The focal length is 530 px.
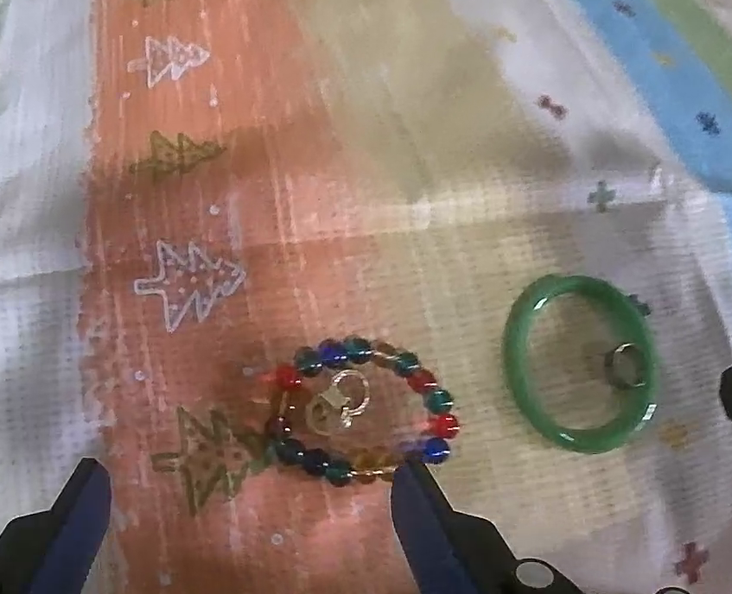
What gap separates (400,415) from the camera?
0.186 meters

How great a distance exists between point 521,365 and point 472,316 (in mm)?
27

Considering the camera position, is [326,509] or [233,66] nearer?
[326,509]

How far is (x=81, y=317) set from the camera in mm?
177

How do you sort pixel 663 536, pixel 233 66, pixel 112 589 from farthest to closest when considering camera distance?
pixel 233 66 → pixel 663 536 → pixel 112 589

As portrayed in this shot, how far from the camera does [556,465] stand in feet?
0.621

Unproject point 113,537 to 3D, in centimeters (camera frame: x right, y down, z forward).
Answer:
(-8.0, 7.9, 14.7)

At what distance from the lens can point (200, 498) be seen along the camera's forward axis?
6.30 inches

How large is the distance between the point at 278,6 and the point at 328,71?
6.2 centimetres

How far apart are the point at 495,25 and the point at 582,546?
0.274 metres

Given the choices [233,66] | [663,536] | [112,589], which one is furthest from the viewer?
[233,66]

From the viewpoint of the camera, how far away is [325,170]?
8.72 inches

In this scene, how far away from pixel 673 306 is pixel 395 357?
141mm

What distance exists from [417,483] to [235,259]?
125 millimetres

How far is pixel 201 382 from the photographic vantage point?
0.178m

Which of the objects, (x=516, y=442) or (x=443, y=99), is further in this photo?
(x=443, y=99)

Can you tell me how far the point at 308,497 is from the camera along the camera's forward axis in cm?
16.9

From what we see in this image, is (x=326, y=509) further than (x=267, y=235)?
No

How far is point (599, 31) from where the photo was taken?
12.02 inches

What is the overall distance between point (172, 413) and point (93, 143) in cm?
13.2

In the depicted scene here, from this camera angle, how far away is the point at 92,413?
16.4 centimetres

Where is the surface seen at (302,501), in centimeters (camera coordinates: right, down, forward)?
(-2.0, 6.8, 16.8)

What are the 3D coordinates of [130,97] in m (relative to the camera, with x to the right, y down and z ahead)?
(-0.109, -0.100, 0.227)
